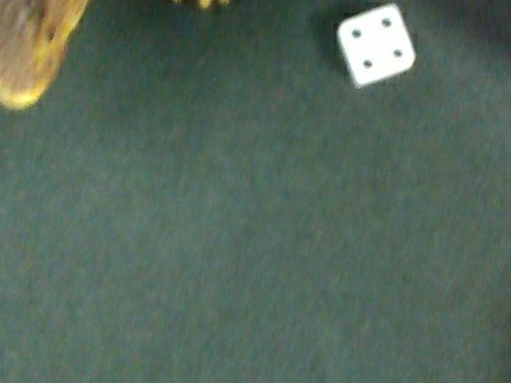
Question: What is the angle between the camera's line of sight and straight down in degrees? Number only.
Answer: 6

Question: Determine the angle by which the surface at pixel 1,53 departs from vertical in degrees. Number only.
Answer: 76

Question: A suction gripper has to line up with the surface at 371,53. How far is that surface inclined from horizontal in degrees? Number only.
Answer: 3

